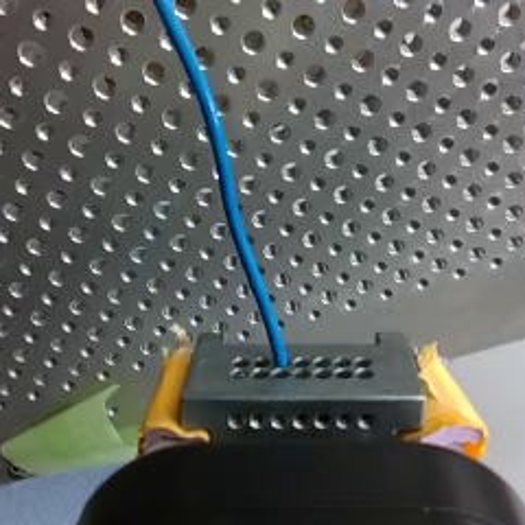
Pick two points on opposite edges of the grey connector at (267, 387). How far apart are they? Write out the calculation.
Actual size ≈ 4.0 cm
Edge pixels: (184, 387), (421, 387)
Size in pixels = 421 - 184 = 237 px
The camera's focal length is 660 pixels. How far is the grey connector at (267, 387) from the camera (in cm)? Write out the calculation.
Depth = focal length × actual size / size in pixels = 660 × 4.0 / 237 = 11.1 cm
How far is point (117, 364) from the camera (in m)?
0.36
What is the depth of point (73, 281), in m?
0.32
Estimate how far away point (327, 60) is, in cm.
26.4
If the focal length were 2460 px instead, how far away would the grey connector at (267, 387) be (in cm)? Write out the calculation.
Depth = focal length × actual size / size in pixels = 2460 × 4.0 / 237 = 41.5 cm
